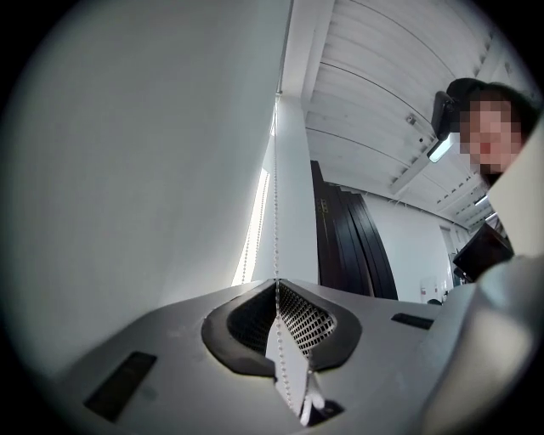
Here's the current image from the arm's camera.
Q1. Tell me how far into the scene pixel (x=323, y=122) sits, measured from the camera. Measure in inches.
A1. Estimated at 47.7 in.

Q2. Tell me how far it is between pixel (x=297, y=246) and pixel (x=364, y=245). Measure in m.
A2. Looks like 0.394 m.

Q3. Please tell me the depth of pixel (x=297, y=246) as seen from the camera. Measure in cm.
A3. Roughly 27.0 cm.

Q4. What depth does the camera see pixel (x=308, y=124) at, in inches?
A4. Pixel (x=308, y=124) sits about 49.6 in away.

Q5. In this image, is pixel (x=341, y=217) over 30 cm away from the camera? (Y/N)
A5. Y

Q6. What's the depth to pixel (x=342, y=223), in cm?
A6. Roughly 51.6 cm.

